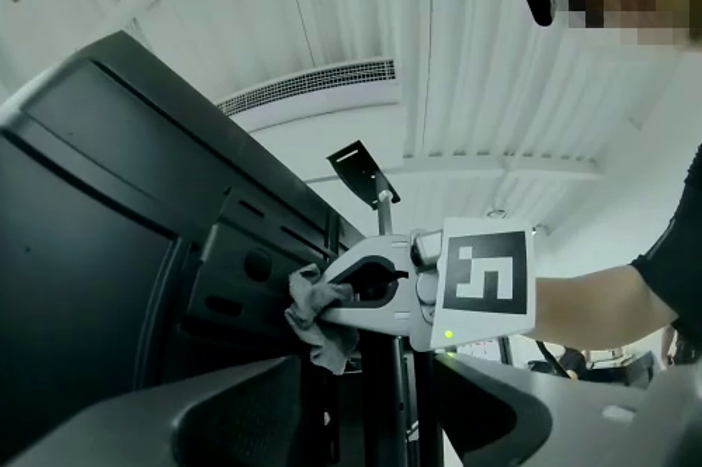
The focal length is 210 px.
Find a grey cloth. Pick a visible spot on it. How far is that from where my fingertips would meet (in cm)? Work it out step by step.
Where the fingertips would meet: at (382, 352), depth ≈ 11.0 cm
Grey cloth: at (333, 342), depth ≈ 20.7 cm
Ahead = object depth - fingertip depth = 20.7 - 11.0 = 9.7 cm
Right of the fingertips ≈ -4.4 cm
Down from the fingertips ≈ 3.7 cm
Total distance = √(ahead² + right² + down²) = √(9.7² + (-4.4)² + 3.7²) = 11.3 cm
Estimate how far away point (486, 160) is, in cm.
173.2
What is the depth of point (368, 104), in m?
1.115
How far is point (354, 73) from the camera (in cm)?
94.3
